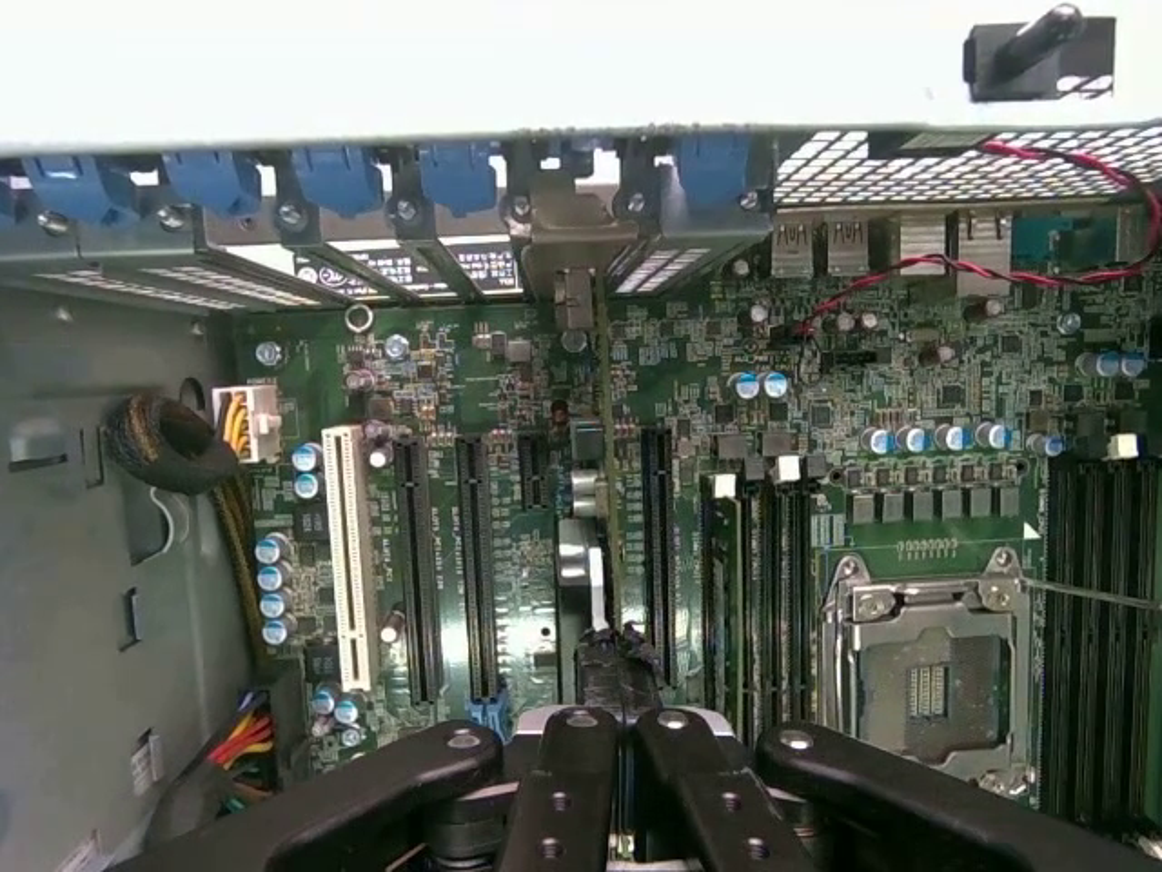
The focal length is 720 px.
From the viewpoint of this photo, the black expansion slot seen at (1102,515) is twenty-five centimetres away.
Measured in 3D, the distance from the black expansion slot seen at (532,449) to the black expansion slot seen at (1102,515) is twenty centimetres.
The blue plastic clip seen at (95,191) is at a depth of eleven centimetres.
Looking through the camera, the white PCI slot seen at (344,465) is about twenty-three centimetres away.
